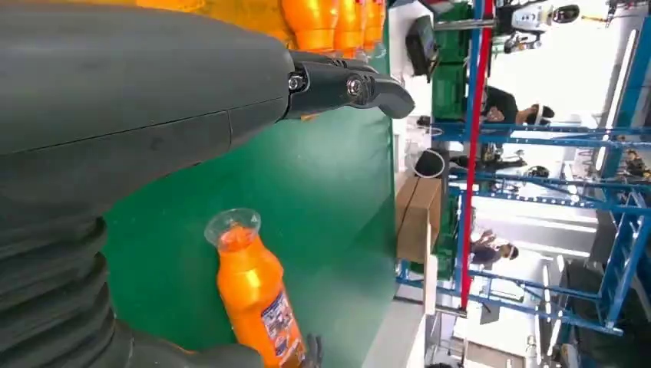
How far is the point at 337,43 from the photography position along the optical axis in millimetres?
472

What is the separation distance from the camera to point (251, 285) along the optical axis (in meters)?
0.34

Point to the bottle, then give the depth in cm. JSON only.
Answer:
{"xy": [256, 294], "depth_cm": 34.4}

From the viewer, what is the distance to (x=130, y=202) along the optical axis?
0.29 meters

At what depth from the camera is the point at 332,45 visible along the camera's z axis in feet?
1.42
